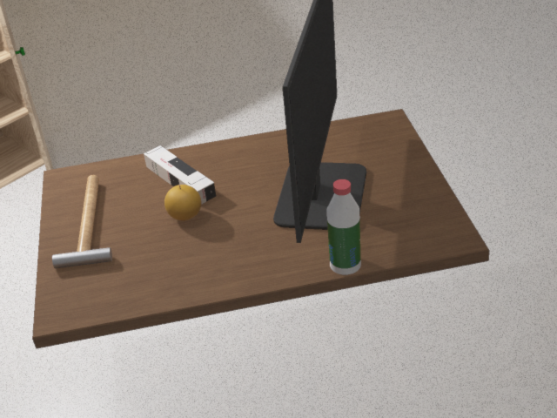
How far from the camera would you say the hammer located at (85, 234) is?
Answer: 1.63 metres.
What distance is there between the hammer located at (85, 234) and the bottle located at (344, 230)?
Answer: 0.53 metres.
Estimate how far from the lens the monitor located at (312, 128) is.
Answer: 1.52 metres.
Need the farther of the box located at (178, 172) and point (521, 239) from the camera.
Answer: Point (521, 239).
How far away does the bottle located at (344, 230) sit from the point where this was shot?
Answer: 1.45 metres.
does point (398, 6) sit closer to the lens than point (118, 165) does
Return a boolean.
Answer: False
